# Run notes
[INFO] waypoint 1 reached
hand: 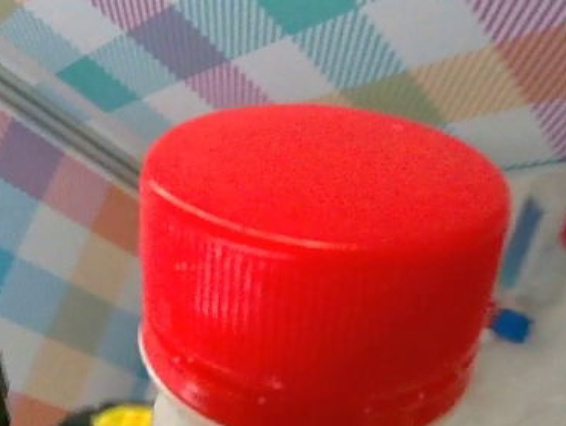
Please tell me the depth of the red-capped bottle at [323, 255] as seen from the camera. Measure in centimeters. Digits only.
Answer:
4.6
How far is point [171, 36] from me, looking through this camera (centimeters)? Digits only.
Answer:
67.1
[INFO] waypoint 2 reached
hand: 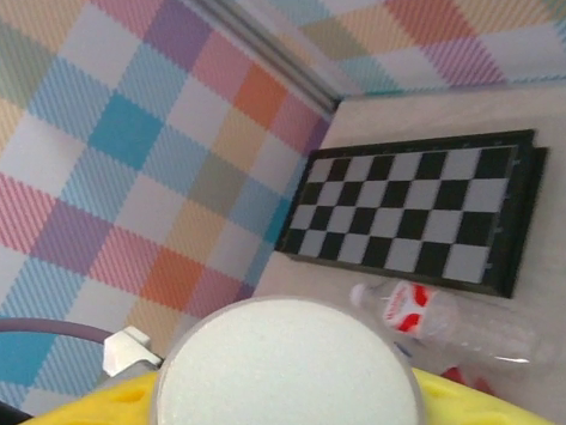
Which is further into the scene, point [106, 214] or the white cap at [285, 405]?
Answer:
point [106, 214]
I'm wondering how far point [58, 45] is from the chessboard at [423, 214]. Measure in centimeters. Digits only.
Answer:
52.5
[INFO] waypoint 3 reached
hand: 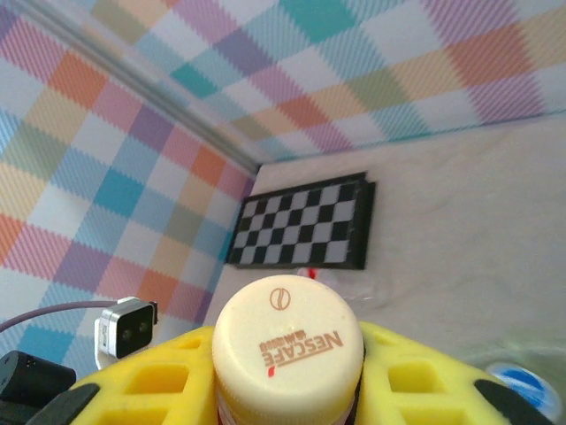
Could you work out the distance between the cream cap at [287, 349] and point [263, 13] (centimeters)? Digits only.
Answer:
56.9
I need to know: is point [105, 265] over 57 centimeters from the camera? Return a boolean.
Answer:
true
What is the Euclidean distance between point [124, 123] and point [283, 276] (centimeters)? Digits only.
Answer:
81.1
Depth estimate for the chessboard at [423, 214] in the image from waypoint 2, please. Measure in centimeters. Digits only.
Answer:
56.5
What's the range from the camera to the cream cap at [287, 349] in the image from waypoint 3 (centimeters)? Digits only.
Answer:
7.2
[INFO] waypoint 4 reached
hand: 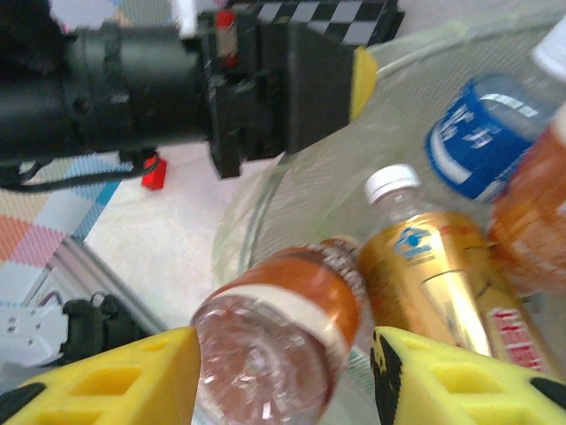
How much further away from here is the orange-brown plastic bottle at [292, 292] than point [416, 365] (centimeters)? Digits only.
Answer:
6.6
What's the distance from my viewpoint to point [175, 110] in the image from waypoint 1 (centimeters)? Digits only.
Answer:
80.5
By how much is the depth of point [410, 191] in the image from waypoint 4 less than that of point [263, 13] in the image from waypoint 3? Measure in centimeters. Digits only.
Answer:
33.8
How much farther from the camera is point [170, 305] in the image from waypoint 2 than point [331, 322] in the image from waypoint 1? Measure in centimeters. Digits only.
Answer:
72.6
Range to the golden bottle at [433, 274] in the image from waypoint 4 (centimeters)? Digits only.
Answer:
15.9
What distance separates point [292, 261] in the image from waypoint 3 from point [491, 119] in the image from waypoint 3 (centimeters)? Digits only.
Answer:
42.6
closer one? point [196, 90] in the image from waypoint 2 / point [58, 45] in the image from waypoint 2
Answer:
point [58, 45] in the image from waypoint 2
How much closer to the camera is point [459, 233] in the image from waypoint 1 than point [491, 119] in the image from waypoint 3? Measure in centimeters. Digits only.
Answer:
52.7
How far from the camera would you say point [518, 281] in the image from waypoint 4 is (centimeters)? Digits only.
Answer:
16.2
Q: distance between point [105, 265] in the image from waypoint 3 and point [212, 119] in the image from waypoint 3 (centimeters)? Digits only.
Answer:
42.6
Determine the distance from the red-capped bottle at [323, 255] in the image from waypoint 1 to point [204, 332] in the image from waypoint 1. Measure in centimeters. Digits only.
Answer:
1.3
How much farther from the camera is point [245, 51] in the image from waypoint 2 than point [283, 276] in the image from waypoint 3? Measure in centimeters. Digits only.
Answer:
70.5
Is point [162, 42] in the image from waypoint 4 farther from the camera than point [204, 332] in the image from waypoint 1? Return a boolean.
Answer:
true
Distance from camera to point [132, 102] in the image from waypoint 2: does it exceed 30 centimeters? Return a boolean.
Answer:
true
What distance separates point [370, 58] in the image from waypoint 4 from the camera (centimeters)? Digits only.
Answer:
16.6
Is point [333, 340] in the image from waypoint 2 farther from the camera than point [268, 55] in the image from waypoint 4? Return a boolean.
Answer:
false
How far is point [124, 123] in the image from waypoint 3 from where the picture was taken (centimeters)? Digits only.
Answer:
78.6
